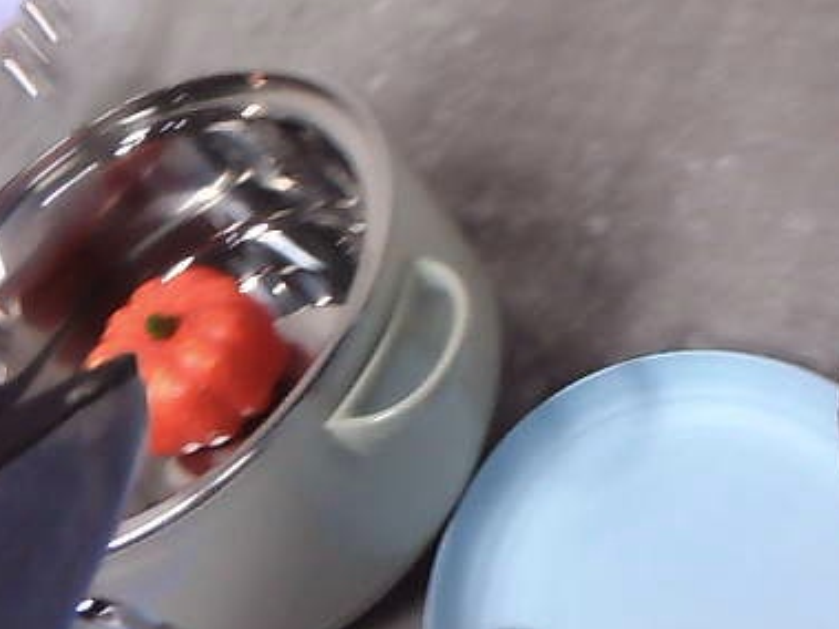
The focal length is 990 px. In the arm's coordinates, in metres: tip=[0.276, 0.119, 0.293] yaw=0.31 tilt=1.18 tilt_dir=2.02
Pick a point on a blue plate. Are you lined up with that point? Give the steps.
Blue plate: pixel (665, 528)
Where the gripper would land if lowered vertically: below the image
Offset right in the image ≈ -0.016 m
Offset up in the image ≈ 0.110 m
Image right, in the arm's axes = (cos(yaw), sin(yaw)) = (cos(0.31), sin(0.31)) = (0.952, 0.305)
Image up, in the arm's axes = (-sin(yaw), cos(yaw)) = (-0.305, 0.952)
Move = offset right * image right + offset up * image up = -0.016 * (0.952, 0.305) + 0.110 * (-0.305, 0.952) = (-0.049, 0.100) m
New position = tip + move = (0.276, 0.119) + (-0.049, 0.100) = (0.227, 0.219) m
Distance to move = sqrt((-0.049)^2 + 0.100^2) = 0.111 m
Lined up (within 0.02 m)? 0.111 >= 0.02, so no
